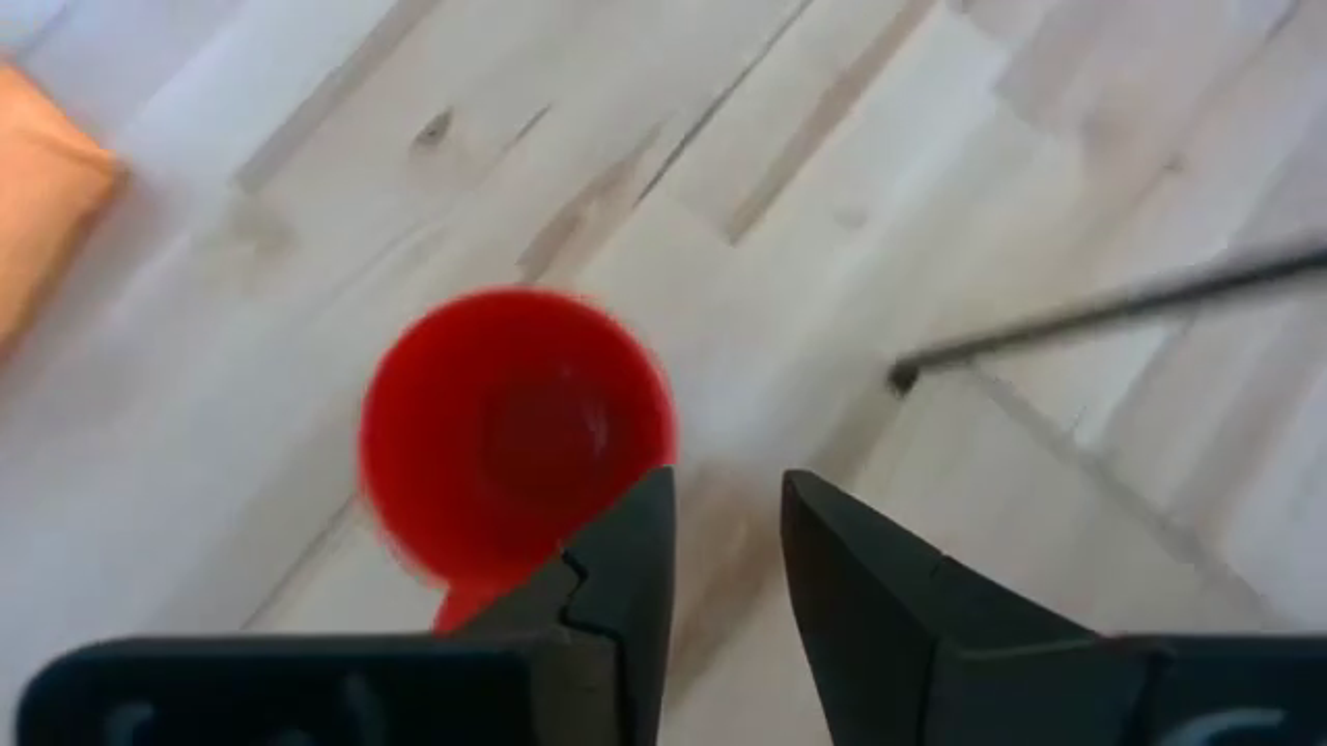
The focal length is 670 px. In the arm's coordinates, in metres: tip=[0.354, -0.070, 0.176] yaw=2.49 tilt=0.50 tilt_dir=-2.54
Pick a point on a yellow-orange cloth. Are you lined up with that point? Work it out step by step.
Yellow-orange cloth: pixel (57, 168)
Going straight down, the gripper lands at: (626, 478)
Offset right in the picture ≈ -0.218 m
Offset up in the picture ≈ 0.118 m
Picture right, in the arm's axes = (cos(yaw), sin(yaw)) = (cos(2.49), sin(2.49)) = (-0.795, 0.606)
Picture up, in the arm's axes = (-sin(yaw), cos(yaw)) = (-0.606, -0.795)
Move = offset right × picture right + offset up × picture up = -0.218 × (-0.795, 0.606) + 0.118 × (-0.606, -0.795) = (0.102, -0.226) m
Target = tip + move = (0.354, -0.070) + (0.102, -0.226) = (0.456, -0.296) m
Length of the move = √(0.102² + (-0.226)²) = 0.248 m
Lined up (within 0.02 m)? 0.248 ≥ 0.02, so no
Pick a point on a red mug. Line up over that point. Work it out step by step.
Red mug: pixel (519, 423)
Going straight down, the gripper lands at: (626, 478)
Offset right in the picture ≈ -0.044 m
Offset up in the picture ≈ 0.022 m
Picture right, in the arm's axes = (cos(yaw), sin(yaw)) = (cos(2.49), sin(2.49)) = (-0.795, 0.606)
Picture up, in the arm's axes = (-sin(yaw), cos(yaw)) = (-0.606, -0.795)
Move = offset right × picture right + offset up × picture up = -0.044 × (-0.795, 0.606) + 0.022 × (-0.606, -0.795) = (0.022, -0.044) m
Target = tip + move = (0.354, -0.070) + (0.022, -0.044) = (0.376, -0.114) m
Length of the move = √(0.022² + (-0.044)²) = 0.049 m
Lined up before moving (within 0.02 m)? 0.049 ≥ 0.02, so no
